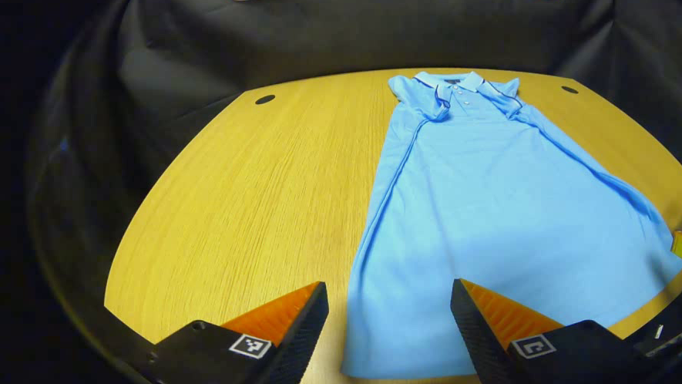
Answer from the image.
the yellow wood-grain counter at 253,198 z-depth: 29.4 cm
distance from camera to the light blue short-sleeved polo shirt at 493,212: 20.7 cm
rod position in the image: not in frame
